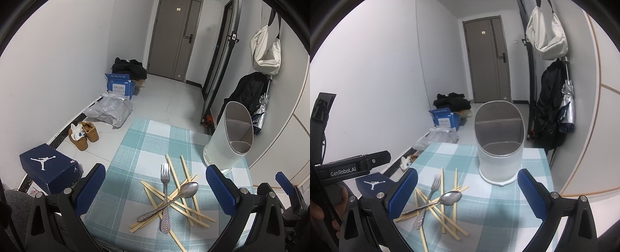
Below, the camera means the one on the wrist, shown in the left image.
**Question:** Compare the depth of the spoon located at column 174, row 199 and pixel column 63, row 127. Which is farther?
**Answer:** pixel column 63, row 127

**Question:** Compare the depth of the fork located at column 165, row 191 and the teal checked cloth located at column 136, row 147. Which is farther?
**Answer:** the teal checked cloth

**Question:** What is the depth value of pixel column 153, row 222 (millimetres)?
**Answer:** 190 mm

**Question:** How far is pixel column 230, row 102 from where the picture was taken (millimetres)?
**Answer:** 251 mm

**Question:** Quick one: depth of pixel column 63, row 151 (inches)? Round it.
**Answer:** 27 in

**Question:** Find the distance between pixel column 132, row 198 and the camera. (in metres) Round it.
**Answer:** 0.22 m

